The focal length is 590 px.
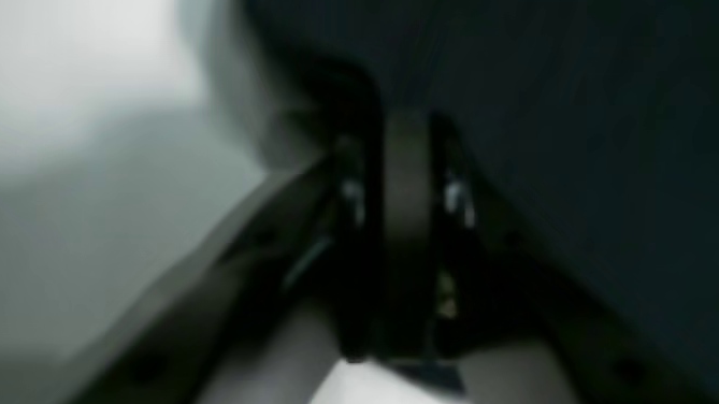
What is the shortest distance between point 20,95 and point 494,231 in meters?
0.124

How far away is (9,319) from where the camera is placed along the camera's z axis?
0.149 m

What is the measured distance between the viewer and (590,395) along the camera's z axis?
0.193 ft

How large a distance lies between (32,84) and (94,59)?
0.015m

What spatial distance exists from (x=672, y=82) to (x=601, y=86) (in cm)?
2.2

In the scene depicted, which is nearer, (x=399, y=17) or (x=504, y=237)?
(x=504, y=237)

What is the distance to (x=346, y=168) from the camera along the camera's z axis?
0.326 ft

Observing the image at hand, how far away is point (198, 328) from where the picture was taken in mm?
70

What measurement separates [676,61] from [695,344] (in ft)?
0.264

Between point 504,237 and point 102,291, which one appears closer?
point 504,237

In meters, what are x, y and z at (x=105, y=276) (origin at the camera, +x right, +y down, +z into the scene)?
(-0.063, 0.018, 0.152)

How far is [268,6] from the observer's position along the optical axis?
151 mm

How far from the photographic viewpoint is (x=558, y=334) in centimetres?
6.7

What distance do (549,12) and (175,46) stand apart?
9.9 centimetres

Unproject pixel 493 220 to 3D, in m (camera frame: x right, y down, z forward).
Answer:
(0.020, 0.003, 0.087)

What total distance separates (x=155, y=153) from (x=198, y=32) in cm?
3.3

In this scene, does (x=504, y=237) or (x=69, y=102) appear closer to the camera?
(x=504, y=237)

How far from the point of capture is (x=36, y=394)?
0.493 feet

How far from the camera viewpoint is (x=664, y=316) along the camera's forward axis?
162mm

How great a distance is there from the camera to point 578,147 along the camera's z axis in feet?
0.510

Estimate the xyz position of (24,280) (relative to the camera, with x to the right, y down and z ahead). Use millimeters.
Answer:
(-82, 19, 149)
